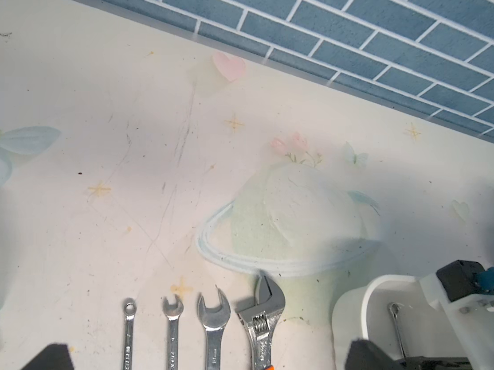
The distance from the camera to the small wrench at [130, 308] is 297 mm.
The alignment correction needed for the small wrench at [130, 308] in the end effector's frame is 78 mm to the left and 157 mm down.
